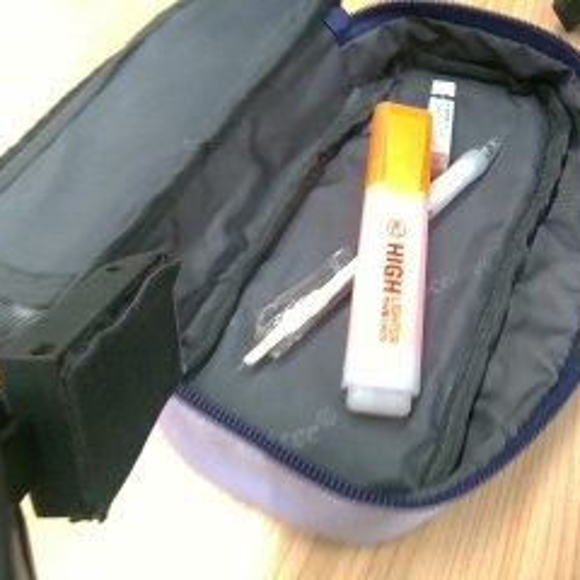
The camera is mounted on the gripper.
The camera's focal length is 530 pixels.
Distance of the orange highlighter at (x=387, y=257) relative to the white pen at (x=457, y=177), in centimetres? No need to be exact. 6 cm
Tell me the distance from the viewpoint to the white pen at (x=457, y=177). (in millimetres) 221 mm
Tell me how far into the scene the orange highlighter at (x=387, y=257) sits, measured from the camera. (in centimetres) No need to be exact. 19 cm
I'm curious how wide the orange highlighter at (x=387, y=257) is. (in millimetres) 25 mm
